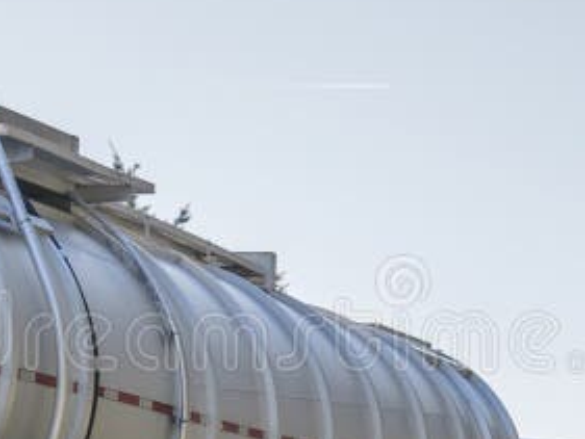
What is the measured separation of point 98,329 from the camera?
39.9 ft

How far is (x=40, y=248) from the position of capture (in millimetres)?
11930

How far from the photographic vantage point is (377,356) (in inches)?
673

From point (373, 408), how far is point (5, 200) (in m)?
4.77

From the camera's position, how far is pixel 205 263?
15.5m

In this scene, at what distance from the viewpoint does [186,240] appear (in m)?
15.1

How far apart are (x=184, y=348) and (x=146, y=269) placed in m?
0.58

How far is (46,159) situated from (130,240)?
1.28 meters

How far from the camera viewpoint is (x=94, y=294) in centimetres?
1236

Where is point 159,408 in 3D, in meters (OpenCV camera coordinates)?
(-0.76, 1.08, 12.74)

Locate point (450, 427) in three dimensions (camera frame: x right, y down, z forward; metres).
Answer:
(1.27, 1.67, 17.94)

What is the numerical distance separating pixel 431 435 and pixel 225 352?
3.92 metres

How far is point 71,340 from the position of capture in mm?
11755

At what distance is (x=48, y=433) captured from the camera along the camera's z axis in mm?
11438

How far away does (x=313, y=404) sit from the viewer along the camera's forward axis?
49.6 ft

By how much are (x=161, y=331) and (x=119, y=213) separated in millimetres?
1211

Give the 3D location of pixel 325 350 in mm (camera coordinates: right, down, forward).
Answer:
(237, 933, 15923)
